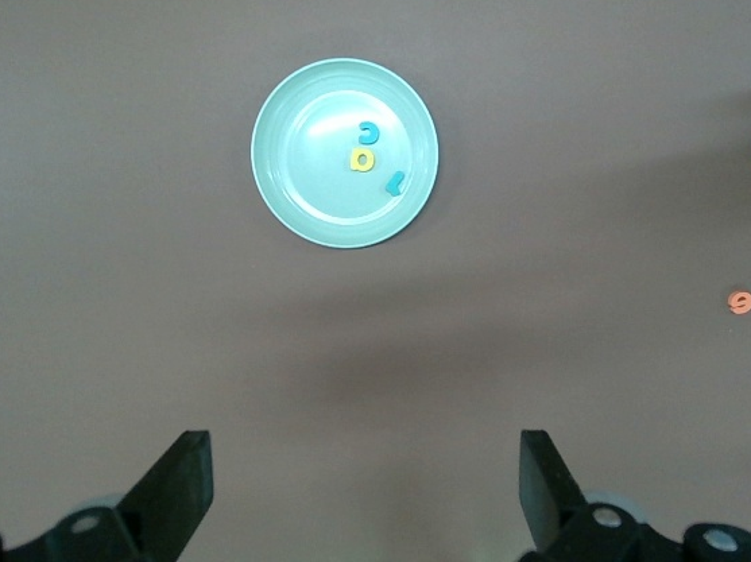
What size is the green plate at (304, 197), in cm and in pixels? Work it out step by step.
True size ≈ 19.8 cm
Edges: (345, 58), (345, 248)
Apparent size = 248 − 58 = 190 px
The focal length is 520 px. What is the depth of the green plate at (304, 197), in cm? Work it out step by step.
Depth = focal length × true size ÷ apparent size = 520 × 19.8 ÷ 190 = 54.2 cm
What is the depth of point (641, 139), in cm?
57.3
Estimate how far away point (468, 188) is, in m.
0.579
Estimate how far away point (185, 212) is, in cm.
58.1
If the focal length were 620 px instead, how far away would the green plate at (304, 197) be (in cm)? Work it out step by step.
Depth = focal length × true size ÷ apparent size = 620 × 19.8 ÷ 190 = 64.6 cm
